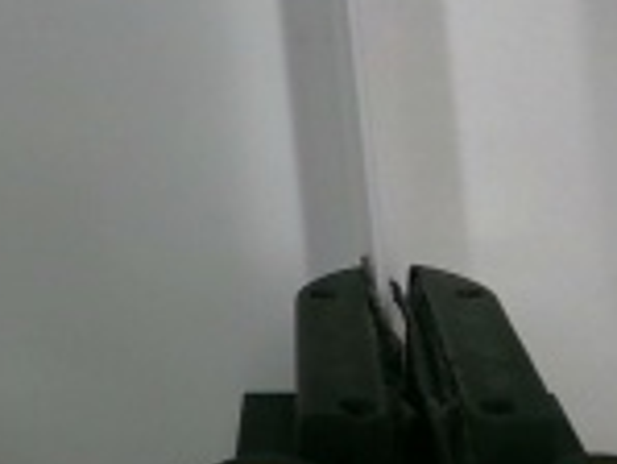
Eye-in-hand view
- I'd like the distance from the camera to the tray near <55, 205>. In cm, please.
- Looks like 12 centimeters.
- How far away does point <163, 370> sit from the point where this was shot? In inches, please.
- That's 4 inches.
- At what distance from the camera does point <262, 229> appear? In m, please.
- Maybe 0.11 meters.
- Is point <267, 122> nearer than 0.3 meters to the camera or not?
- Yes
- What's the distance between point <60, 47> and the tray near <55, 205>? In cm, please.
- It comes to 2 centimeters.
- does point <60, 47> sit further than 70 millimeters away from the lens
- Yes
